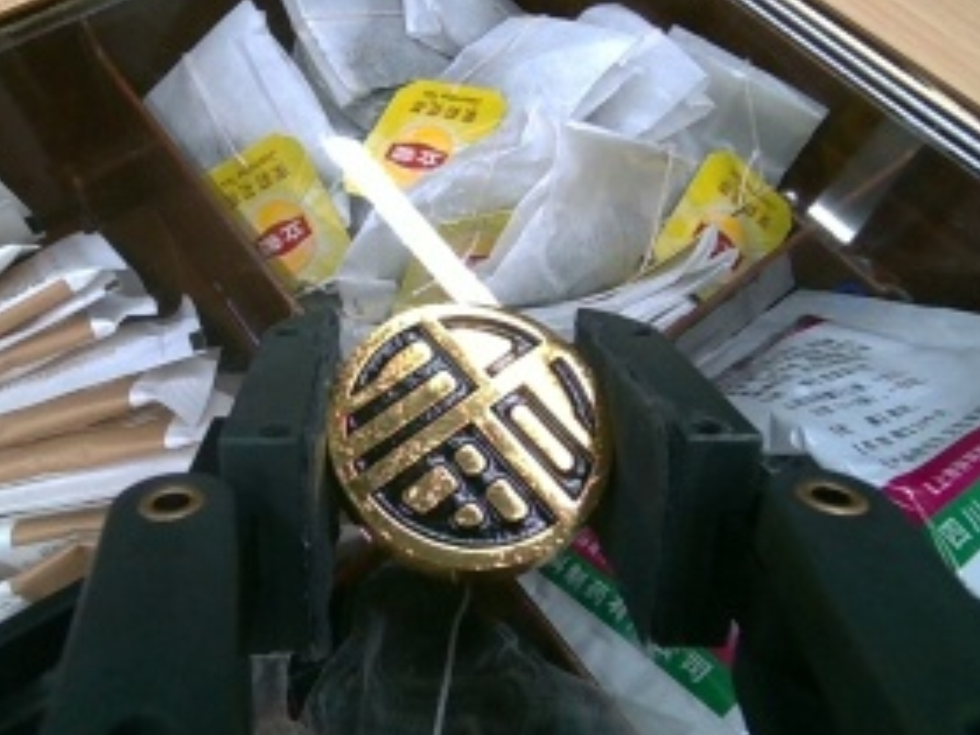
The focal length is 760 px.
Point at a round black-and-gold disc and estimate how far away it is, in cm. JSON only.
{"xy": [470, 456], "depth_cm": 8.7}
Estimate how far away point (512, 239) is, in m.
0.145
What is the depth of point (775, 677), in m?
0.067
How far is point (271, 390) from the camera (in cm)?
8.1
